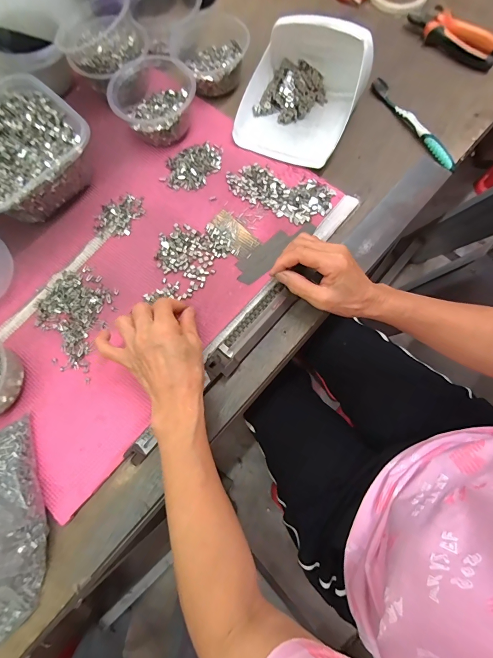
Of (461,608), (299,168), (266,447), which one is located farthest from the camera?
(266,447)

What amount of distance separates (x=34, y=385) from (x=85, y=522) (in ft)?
0.548

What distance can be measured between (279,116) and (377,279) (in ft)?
2.663

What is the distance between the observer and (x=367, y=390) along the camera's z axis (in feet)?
1.900

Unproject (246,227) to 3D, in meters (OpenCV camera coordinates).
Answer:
(0.000, -0.136, 0.445)

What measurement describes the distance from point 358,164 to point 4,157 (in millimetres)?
481

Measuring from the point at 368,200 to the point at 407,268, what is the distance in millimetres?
802

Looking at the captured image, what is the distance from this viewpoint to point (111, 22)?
1.561 feet

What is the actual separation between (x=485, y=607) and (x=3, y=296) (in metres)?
0.562

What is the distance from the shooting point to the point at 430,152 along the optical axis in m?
0.466

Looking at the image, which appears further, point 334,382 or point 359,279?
point 334,382

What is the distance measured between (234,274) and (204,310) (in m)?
0.062

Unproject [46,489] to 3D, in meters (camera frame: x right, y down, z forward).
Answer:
(-0.219, 0.176, 0.364)

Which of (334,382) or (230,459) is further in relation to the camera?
(230,459)

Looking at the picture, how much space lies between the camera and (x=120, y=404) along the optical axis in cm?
39.4

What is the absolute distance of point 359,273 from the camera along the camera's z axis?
0.369 m

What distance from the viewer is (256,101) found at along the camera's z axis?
490mm

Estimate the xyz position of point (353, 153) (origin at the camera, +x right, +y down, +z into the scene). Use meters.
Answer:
(0.153, -0.250, 0.475)

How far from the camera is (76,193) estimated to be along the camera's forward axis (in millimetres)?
466

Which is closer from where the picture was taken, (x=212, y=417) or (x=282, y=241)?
(x=212, y=417)

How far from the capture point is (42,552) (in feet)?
1.140

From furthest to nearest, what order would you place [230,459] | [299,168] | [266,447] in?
1. [230,459]
2. [266,447]
3. [299,168]

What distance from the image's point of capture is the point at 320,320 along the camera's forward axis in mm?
413
